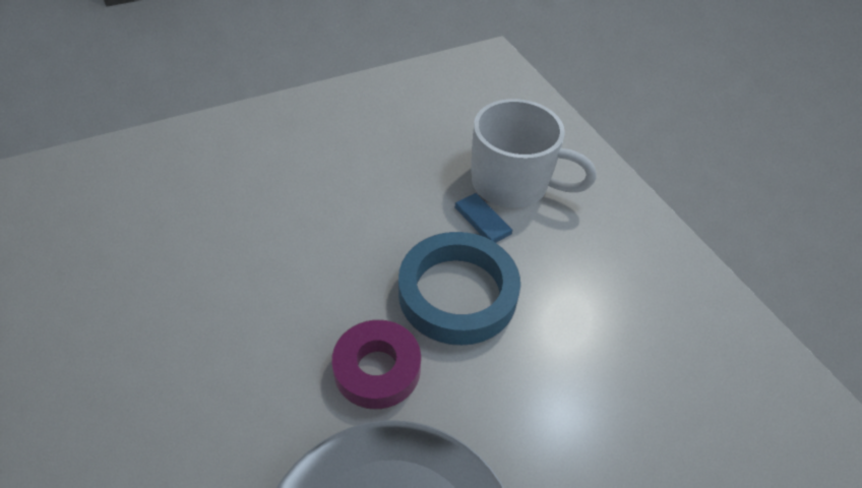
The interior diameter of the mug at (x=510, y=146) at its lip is 3 inches.
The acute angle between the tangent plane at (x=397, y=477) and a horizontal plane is 0°.
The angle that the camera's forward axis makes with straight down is 40°.
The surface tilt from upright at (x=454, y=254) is 0°.
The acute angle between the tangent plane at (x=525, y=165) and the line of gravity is 1°.
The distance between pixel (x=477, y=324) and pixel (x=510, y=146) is 9 inches.
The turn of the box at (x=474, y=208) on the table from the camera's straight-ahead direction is 37°.
